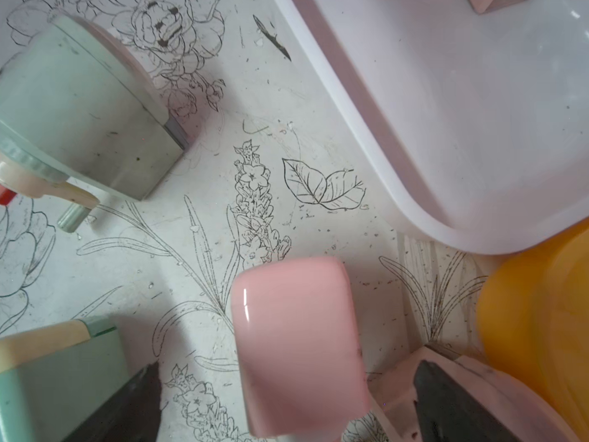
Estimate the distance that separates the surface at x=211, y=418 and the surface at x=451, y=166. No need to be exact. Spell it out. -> twenty-four centimetres
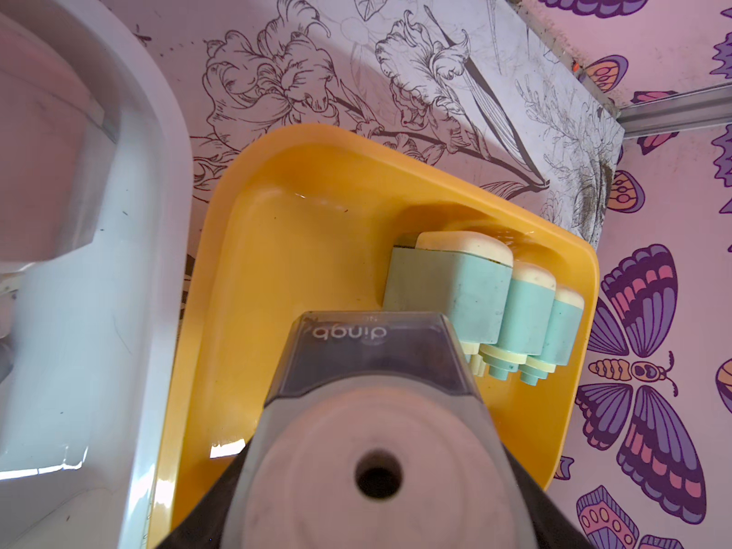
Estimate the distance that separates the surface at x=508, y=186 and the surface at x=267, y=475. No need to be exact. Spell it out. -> thirty-one centimetres
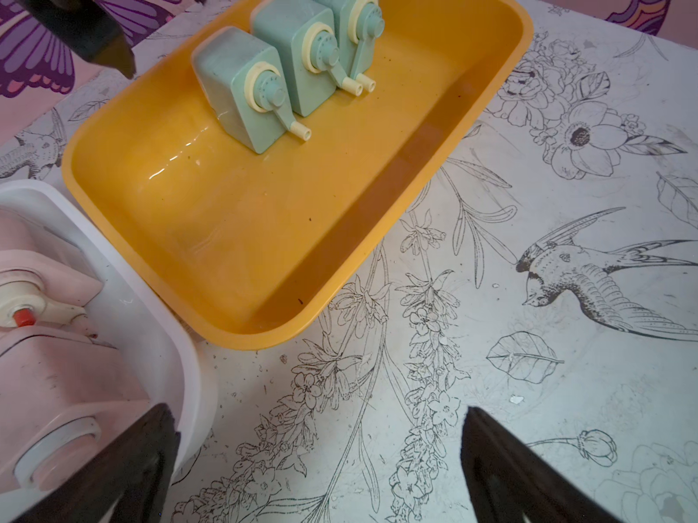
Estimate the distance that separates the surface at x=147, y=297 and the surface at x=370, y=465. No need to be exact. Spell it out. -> seventeen centimetres
